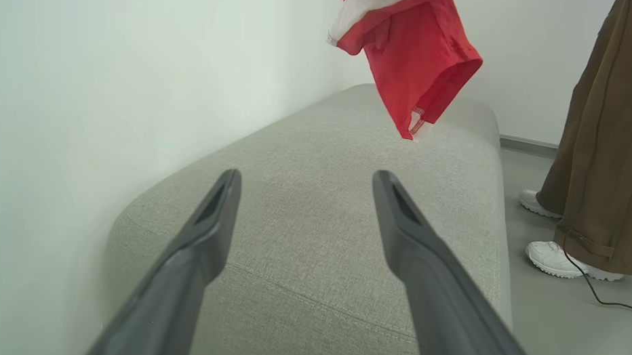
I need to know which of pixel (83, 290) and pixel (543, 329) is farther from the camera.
Pixel (543, 329) is further away.
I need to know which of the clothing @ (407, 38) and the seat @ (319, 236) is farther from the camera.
The seat is further away.
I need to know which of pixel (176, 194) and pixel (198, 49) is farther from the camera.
Pixel (198, 49) is further away.
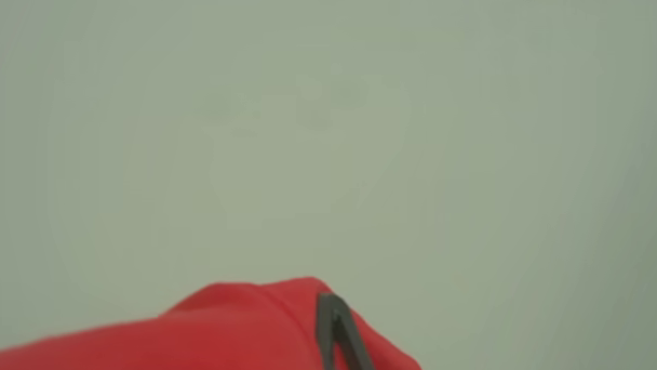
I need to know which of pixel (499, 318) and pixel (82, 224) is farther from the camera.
Pixel (499, 318) is further away.
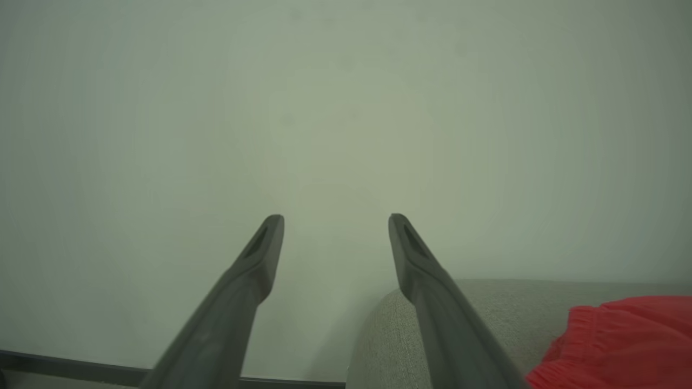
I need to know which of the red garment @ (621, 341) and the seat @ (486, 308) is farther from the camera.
The seat is further away.
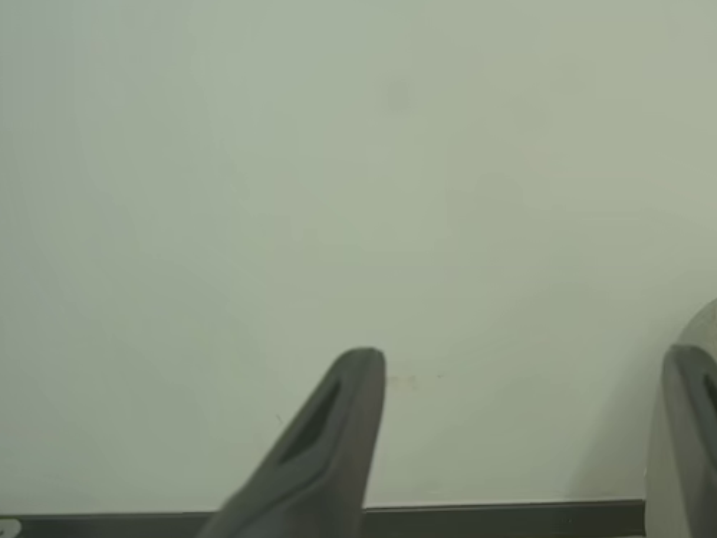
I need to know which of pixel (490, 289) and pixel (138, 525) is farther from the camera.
Pixel (138, 525) is further away.
